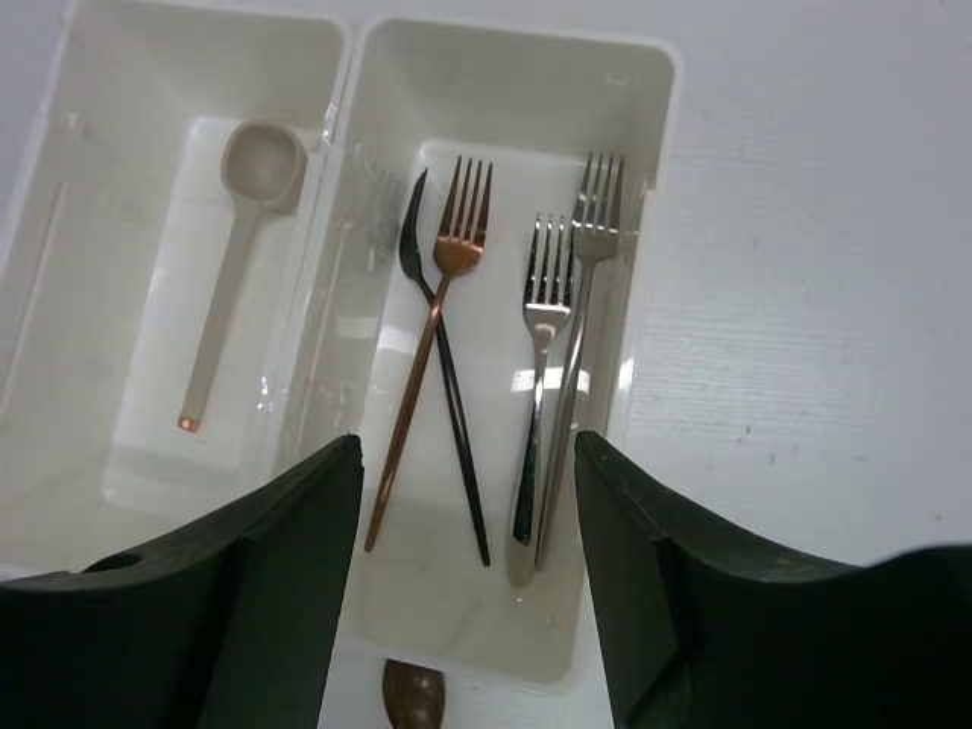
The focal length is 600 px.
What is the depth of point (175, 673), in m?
0.06
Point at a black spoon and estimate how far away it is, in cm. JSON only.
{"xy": [410, 257], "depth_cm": 33.8}
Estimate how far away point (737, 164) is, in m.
0.33
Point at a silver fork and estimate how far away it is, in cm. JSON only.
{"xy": [549, 284], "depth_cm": 32.9}
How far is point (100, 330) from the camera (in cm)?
32.2
